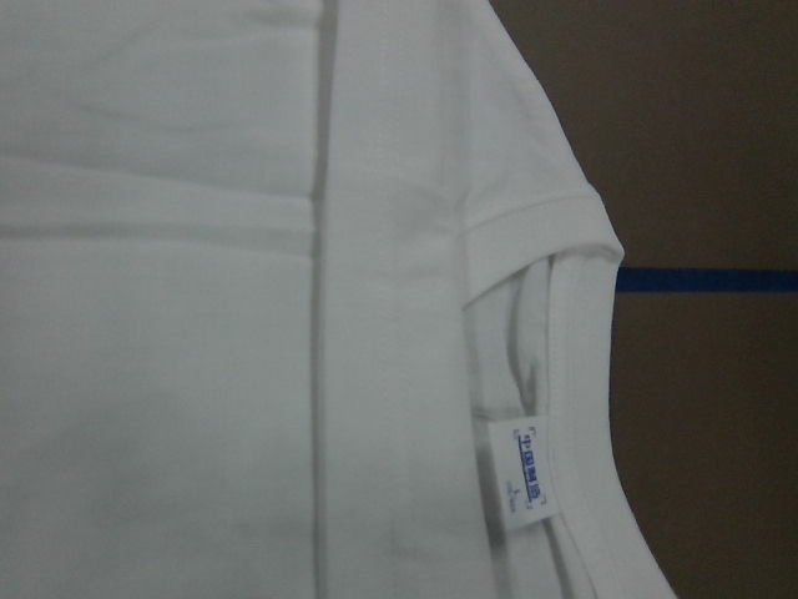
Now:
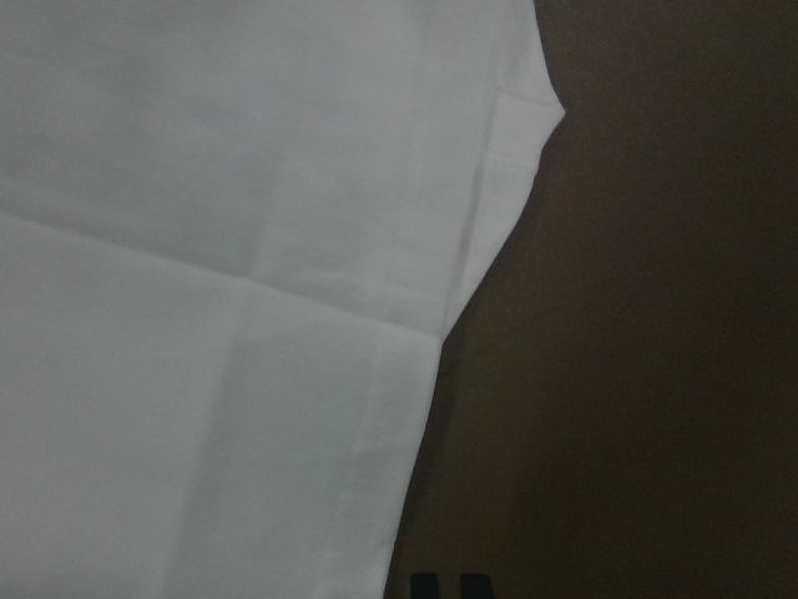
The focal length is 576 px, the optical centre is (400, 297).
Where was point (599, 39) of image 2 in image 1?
[737, 546]
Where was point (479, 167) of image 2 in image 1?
out of view
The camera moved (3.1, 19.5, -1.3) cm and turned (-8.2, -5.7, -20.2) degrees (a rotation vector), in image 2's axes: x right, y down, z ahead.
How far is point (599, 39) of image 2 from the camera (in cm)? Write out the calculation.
In image 1: (737, 546)
Lens distortion: small
With the camera's turn undone = (737, 546) rotated by (8.2, 5.7, 20.2) degrees = (698, 573)
Disparity in y = 573 − 39 = 534 px
Pixels from centre = 573 − 297 = 276 px
Depth = (focal length × move down − pixels from centre × move ahead) ÷ disparity = (576 × 19.5 − 276 × (-1.3)) ÷ 534 = (11232 − (-358.8)) ÷ 534 = 11590.8 ÷ 534 = 21.7 cm
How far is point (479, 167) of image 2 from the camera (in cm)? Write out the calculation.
In image 1: out of view, so can't triangulate
Depth ≈ 19.8 cm
